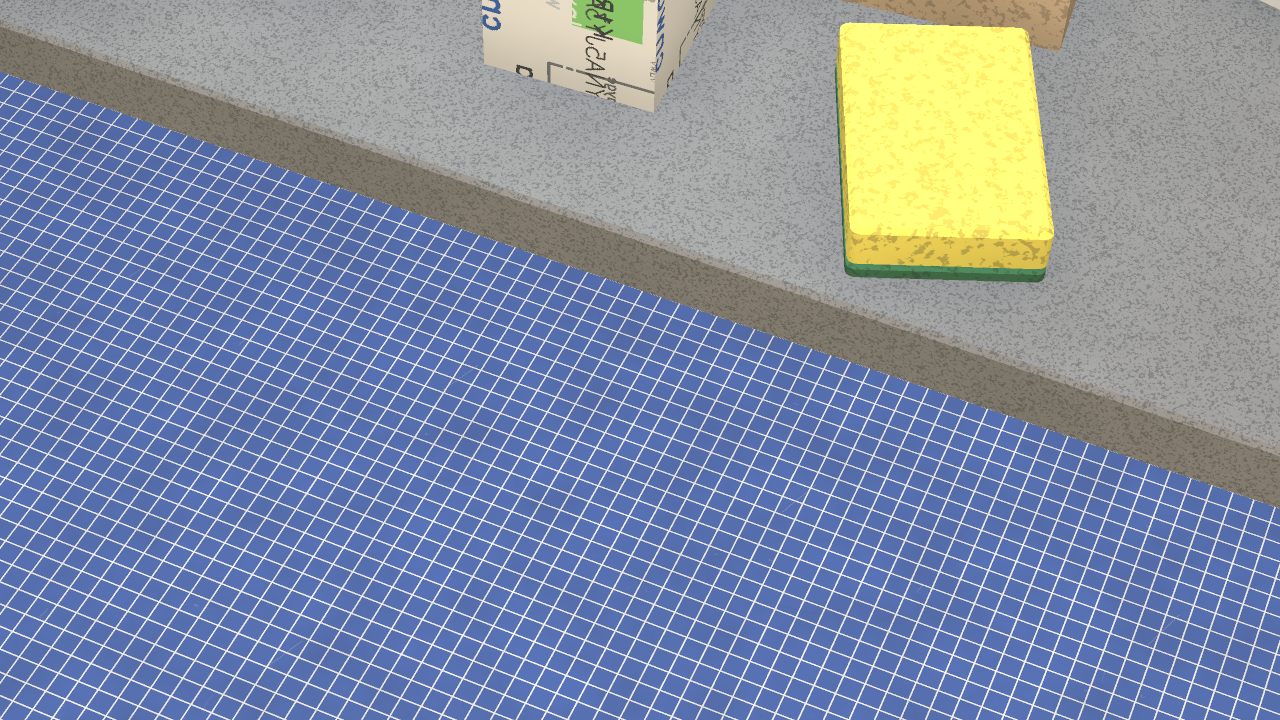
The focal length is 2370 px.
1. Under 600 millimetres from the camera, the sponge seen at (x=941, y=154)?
no
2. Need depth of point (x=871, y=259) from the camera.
834 millimetres
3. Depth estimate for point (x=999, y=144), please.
852 millimetres
